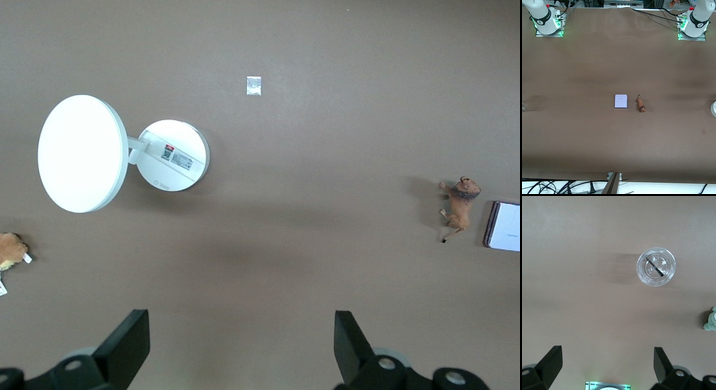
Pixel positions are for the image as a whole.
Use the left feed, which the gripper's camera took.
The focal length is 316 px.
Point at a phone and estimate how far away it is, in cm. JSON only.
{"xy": [504, 225], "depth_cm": 56.7}
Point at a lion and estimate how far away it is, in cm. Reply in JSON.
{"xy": [460, 207], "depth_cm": 53.7}
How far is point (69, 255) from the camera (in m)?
0.583
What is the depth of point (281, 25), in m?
0.511
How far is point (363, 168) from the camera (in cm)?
55.5
